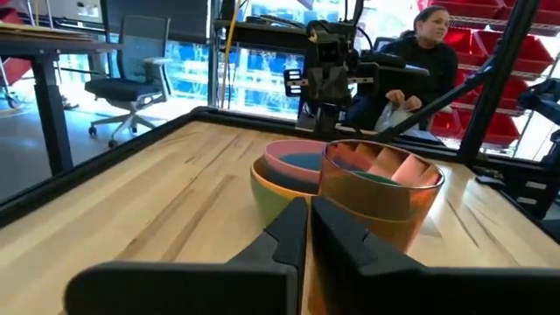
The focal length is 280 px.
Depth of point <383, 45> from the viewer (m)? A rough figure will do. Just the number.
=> 2.10
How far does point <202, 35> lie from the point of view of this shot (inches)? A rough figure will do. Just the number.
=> 119
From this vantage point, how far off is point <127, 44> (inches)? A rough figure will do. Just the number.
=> 97
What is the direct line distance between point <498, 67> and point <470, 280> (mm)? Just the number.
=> 789
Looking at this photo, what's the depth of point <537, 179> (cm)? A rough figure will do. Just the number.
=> 70
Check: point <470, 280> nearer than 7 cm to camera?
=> Yes.
